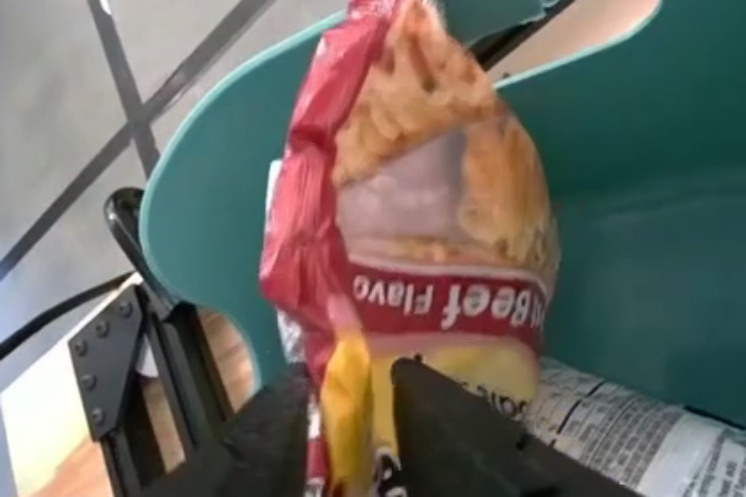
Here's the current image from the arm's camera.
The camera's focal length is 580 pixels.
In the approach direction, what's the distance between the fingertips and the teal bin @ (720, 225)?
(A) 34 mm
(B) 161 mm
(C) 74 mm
(C)
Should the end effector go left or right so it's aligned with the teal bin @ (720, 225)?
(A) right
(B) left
(A)
